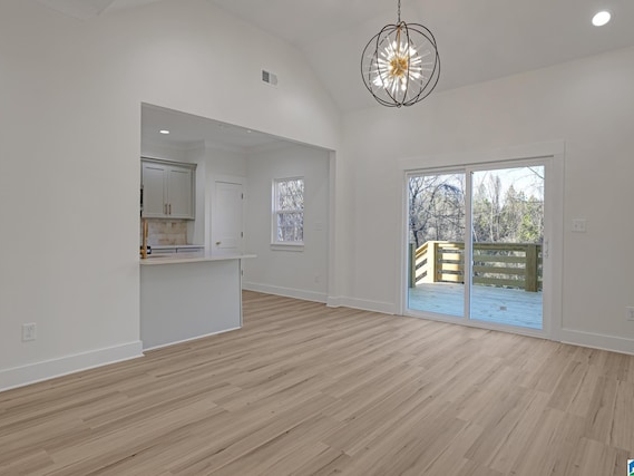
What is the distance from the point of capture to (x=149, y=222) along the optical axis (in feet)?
23.3

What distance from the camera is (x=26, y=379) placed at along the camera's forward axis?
300cm

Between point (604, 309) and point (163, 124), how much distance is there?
6.14m

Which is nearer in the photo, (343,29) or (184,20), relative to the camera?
(184,20)

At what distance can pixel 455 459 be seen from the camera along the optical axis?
210cm

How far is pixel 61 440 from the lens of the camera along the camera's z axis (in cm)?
223

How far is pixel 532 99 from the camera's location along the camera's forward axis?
453 cm

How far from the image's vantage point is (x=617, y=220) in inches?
159

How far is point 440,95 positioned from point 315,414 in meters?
4.37

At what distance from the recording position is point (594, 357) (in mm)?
3861

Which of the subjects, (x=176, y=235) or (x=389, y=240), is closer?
(x=389, y=240)

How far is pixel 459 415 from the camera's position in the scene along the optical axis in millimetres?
2608

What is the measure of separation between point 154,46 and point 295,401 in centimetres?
346

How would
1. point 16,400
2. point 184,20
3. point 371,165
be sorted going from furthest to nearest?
point 371,165 > point 184,20 > point 16,400

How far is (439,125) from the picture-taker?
206 inches

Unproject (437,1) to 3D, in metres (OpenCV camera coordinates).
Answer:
(1.29, -2.53, 4.18)

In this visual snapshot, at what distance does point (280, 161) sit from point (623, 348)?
5737mm

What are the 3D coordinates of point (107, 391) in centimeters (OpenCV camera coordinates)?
(-158, 116, 291)

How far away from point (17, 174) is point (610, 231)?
5.48 metres

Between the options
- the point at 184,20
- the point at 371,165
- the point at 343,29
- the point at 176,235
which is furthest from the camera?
the point at 176,235

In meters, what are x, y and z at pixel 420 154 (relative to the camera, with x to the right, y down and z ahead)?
(1.44, -1.16, 5.41)

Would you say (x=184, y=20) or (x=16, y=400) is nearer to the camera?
(x=16, y=400)

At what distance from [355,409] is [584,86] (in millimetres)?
4130
